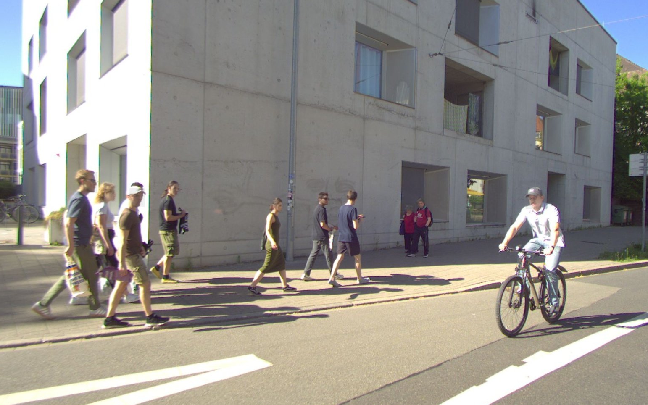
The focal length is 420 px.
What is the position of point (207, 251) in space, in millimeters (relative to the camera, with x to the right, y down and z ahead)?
(-2481, 1008, 9121)

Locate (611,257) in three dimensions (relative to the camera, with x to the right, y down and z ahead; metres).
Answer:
(8.38, 1.55, 11.69)

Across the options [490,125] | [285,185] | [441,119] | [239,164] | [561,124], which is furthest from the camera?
[561,124]

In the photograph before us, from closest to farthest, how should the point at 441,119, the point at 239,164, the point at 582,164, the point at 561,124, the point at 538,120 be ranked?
the point at 239,164, the point at 441,119, the point at 538,120, the point at 561,124, the point at 582,164

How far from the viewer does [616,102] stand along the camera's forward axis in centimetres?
2704

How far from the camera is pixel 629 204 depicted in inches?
1136

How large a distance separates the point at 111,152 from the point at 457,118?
1183 cm

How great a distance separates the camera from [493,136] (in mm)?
16891

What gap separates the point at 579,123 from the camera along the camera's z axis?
2412 cm

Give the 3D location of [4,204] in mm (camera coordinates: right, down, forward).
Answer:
(-12302, 83, 16856)

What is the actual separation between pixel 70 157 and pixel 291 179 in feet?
32.5

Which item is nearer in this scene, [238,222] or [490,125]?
[238,222]

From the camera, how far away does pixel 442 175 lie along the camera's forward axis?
14858 millimetres

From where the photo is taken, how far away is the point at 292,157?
10.1 m

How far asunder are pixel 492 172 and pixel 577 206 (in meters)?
9.65

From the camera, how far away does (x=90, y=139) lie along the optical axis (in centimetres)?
1232

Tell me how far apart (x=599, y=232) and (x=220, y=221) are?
20.5 metres

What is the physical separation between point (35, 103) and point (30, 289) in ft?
62.4

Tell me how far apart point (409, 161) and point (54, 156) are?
557 inches

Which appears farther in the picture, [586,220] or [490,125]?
[586,220]

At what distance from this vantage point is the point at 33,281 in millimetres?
7387

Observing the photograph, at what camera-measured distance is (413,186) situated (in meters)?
14.0

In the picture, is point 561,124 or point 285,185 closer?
point 285,185
